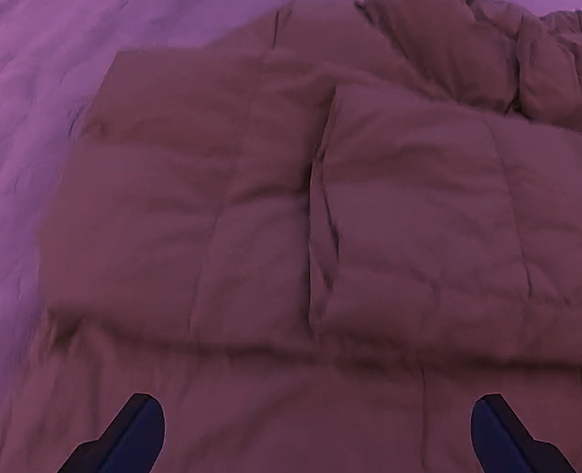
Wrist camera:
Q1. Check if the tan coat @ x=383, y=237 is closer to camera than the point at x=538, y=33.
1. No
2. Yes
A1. 2. Yes

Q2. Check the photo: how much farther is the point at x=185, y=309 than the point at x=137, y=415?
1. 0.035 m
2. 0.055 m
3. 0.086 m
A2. 3. 0.086 m

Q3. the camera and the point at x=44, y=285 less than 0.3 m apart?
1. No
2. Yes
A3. 2. Yes

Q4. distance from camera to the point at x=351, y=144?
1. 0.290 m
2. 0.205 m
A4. 2. 0.205 m

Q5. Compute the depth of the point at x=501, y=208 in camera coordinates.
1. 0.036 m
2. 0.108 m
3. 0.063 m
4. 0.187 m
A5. 4. 0.187 m

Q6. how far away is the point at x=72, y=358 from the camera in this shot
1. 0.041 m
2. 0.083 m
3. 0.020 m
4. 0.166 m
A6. 4. 0.166 m

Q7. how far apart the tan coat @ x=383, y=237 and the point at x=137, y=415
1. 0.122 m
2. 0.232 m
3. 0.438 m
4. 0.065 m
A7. 1. 0.122 m

